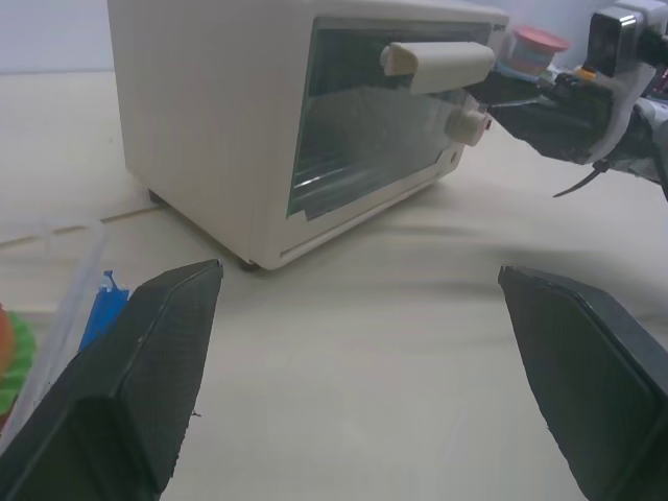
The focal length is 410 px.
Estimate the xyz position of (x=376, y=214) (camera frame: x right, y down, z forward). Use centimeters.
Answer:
(3.8, -3.4, 37.0)

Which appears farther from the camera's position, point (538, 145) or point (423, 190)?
point (423, 190)

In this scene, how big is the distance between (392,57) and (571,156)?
0.570 feet

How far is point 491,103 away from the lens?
1.028ft

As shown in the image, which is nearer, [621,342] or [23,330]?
[621,342]

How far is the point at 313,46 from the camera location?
205 millimetres

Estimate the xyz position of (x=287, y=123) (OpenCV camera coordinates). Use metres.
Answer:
(-0.025, -0.068, 0.218)

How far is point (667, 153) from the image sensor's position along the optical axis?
0.999 feet

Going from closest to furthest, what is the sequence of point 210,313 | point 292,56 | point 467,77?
point 210,313, point 292,56, point 467,77

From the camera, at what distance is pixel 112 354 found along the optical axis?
61mm

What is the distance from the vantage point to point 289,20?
0.622ft

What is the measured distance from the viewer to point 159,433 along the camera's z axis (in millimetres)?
66

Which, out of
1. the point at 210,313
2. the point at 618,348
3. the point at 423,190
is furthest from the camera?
the point at 423,190

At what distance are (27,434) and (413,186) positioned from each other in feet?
1.26

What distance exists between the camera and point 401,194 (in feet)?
1.29

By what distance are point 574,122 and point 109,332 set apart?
1.104 ft

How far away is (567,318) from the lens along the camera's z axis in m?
0.07

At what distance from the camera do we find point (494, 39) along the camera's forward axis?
32.1 centimetres

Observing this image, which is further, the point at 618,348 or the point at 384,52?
the point at 384,52

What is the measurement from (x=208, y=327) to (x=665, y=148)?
1.187 feet

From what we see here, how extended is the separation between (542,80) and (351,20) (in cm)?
17.0

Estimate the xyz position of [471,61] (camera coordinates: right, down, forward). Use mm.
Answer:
(88, -123, 262)
